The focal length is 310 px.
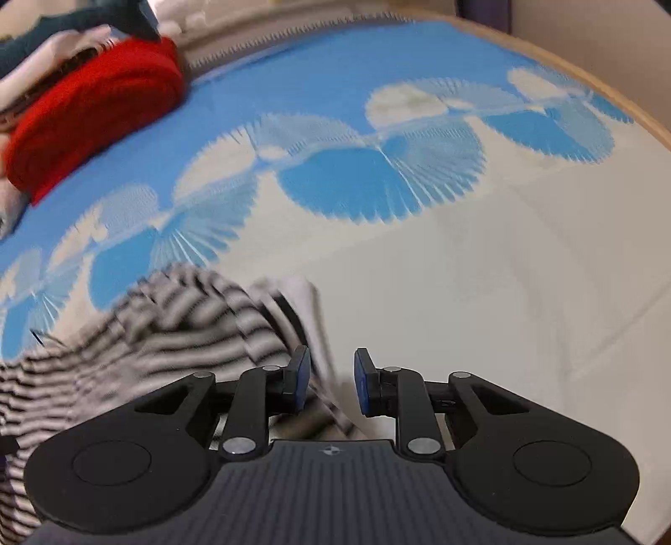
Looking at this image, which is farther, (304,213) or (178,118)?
(178,118)

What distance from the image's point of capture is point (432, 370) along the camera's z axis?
198 mm

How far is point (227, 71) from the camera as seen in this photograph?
694 mm

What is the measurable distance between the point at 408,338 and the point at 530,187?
218mm

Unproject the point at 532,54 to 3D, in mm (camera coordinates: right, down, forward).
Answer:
(441, -506, 453)

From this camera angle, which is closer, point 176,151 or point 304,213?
point 304,213

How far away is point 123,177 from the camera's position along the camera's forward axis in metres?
0.469

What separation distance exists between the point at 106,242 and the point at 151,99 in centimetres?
43.7

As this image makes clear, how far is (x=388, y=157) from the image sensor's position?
0.334 m

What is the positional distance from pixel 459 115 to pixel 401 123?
0.088 metres

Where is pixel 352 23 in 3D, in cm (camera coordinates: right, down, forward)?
(6.2, -89.0, 80.9)

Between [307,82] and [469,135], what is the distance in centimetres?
34.9

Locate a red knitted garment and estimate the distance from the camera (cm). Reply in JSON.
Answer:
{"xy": [92, 112], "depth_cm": 49.8}

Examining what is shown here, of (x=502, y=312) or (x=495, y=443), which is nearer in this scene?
(x=495, y=443)

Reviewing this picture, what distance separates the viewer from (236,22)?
31.25 inches

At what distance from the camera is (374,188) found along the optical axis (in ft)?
1.009

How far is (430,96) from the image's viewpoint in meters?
0.411

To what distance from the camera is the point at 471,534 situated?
3.2cm
